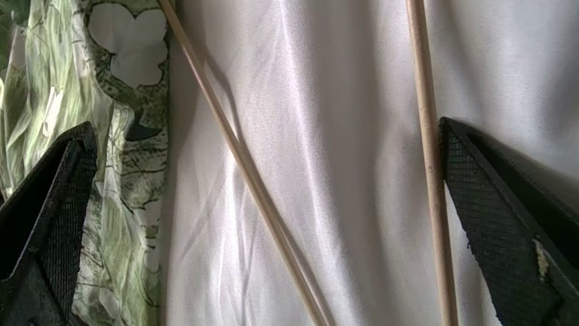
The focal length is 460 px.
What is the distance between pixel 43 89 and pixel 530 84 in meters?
0.34

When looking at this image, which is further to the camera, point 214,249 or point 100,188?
point 100,188

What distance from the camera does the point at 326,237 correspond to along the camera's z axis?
0.15 meters

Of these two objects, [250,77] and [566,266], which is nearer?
[566,266]

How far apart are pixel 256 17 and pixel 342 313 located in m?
0.11

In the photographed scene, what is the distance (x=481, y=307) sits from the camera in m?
0.12

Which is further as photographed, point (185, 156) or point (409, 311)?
point (185, 156)

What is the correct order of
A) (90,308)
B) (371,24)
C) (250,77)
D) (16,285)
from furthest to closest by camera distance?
1. (90,308)
2. (250,77)
3. (371,24)
4. (16,285)

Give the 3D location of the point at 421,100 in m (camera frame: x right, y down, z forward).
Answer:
(0.033, -0.016, 0.120)

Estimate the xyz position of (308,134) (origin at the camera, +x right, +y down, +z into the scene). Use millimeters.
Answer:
(5, -9, 148)

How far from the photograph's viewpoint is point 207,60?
0.614ft

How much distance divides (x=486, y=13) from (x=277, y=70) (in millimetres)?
69

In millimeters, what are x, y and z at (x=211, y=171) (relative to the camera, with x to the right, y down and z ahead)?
(-35, 4, 199)

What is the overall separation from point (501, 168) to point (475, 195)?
0.035 ft

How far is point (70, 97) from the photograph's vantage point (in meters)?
0.28

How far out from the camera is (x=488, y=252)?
0.09 metres

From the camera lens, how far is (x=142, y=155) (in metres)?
0.22

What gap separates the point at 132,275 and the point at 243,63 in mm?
154

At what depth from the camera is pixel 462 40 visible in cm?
11.2

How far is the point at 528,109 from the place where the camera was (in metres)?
0.10

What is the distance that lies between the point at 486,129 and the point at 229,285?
0.440ft

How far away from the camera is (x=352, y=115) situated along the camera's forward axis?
136mm

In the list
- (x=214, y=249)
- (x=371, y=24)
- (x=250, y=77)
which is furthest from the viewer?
(x=214, y=249)
